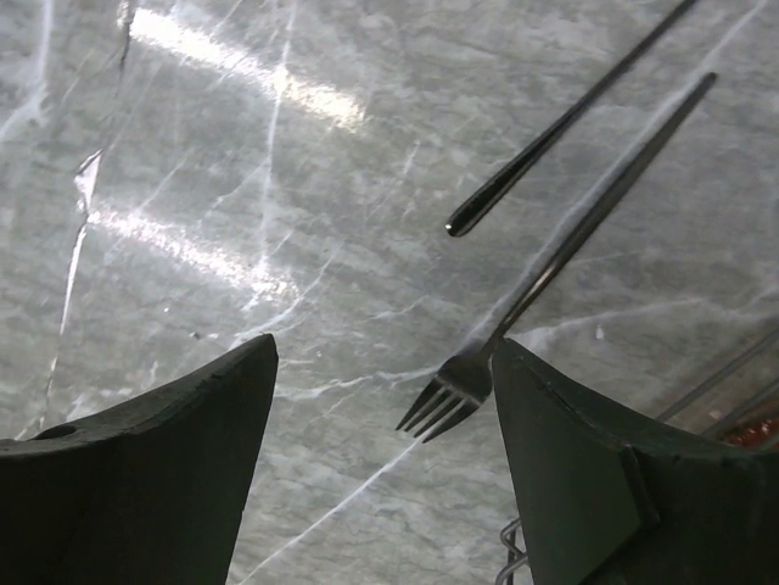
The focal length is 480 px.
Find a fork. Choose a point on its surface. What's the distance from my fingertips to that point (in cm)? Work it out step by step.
Where the fingertips would meet: at (381, 349), depth ~ 14.9 cm
Fork: at (458, 389), depth ~ 23.3 cm
Forward = object depth - fingertip depth = 23.3 - 14.9 = 8.4 cm
Right of the fingertips ~ 3.4 cm
Down from the fingertips ~ 3.0 cm
Distance = sqrt(forward**2 + right**2 + down**2) = sqrt(8.4**2 + 3.4**2 + 3.0**2) = 9.5 cm
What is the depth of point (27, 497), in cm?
5.3
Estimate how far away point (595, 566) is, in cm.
7.4
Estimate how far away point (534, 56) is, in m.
0.203
